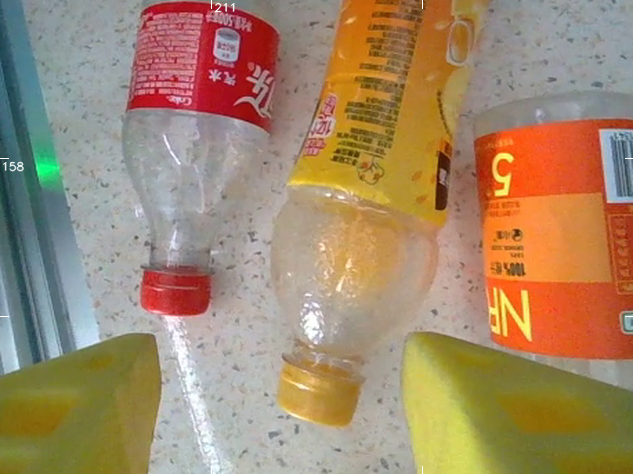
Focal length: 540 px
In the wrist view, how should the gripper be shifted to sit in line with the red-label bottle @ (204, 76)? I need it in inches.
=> Left: 1.1 inches / up: 0.2 inches
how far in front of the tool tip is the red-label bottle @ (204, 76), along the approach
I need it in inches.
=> 5.5 inches
